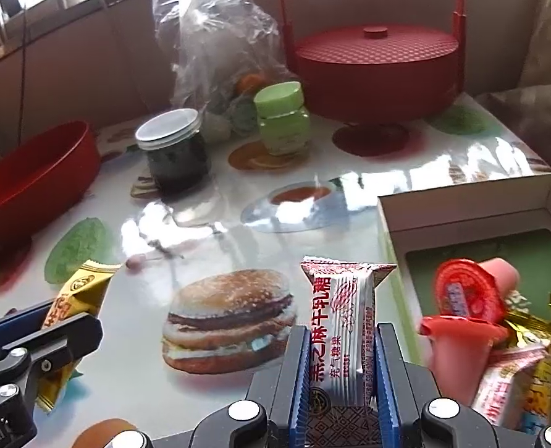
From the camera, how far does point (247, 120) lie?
0.44 meters

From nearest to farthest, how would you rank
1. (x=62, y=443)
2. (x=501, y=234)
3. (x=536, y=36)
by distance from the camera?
(x=62, y=443), (x=501, y=234), (x=536, y=36)

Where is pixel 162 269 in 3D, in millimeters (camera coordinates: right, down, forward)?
(-93, 36, 300)

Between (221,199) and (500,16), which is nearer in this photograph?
(221,199)

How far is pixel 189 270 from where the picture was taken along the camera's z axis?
0.959ft

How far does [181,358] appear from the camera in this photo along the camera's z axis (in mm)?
232

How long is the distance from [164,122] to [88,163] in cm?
14.0

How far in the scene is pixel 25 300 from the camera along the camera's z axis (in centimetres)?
30.8

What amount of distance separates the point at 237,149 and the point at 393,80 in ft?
0.62

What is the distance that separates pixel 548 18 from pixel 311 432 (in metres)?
0.73

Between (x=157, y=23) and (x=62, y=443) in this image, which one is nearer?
(x=62, y=443)

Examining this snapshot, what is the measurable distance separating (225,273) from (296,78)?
275mm

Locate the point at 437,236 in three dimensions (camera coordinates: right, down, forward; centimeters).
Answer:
(11.8, 0.9, 26.0)

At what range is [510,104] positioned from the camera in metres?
0.54

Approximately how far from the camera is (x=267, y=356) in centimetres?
22.1

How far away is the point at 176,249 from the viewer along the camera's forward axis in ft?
1.03

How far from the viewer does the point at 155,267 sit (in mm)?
303

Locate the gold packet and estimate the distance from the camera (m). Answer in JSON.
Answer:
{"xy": [82, 290], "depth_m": 0.166}
